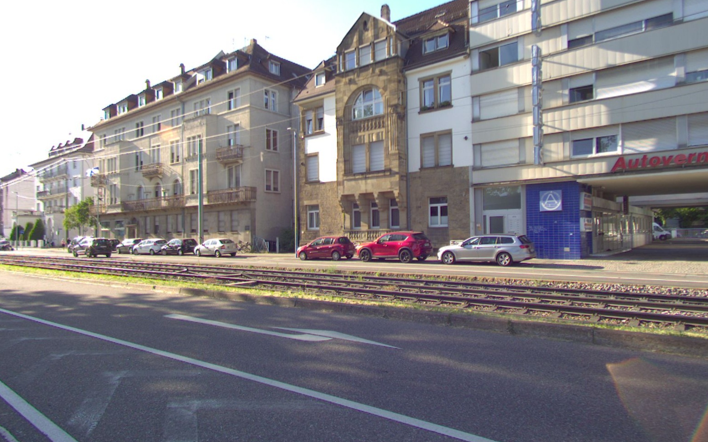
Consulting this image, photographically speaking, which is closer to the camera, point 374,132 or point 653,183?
point 653,183

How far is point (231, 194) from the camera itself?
40.7m

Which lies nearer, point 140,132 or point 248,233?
point 248,233

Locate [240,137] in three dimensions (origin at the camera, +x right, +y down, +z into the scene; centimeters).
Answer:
(-1022, -730, 4034)

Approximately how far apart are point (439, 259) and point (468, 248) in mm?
1713

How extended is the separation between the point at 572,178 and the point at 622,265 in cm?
492

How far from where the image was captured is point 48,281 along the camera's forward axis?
53.4 feet

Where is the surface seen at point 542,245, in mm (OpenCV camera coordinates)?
(10038, 1292, 24898)

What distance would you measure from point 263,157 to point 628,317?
116 ft

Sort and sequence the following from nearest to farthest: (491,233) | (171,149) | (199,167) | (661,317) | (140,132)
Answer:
(661,317) → (491,233) → (199,167) → (171,149) → (140,132)

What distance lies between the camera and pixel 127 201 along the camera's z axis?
5272 centimetres

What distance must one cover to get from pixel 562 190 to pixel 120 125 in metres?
50.4

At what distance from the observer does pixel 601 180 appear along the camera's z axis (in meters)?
23.2

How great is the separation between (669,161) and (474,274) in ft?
37.5

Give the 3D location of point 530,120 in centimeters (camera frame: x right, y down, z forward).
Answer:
(952, -529, 2514)

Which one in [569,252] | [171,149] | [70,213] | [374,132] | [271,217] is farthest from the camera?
[70,213]

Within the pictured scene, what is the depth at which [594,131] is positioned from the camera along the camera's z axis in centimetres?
2348

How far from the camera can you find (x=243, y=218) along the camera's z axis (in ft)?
131

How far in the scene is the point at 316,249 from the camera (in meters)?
28.6

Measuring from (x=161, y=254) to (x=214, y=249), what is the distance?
759 cm

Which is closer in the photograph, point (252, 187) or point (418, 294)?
point (418, 294)

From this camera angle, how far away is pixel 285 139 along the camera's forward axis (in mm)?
43130

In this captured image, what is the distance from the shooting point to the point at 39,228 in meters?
75.3
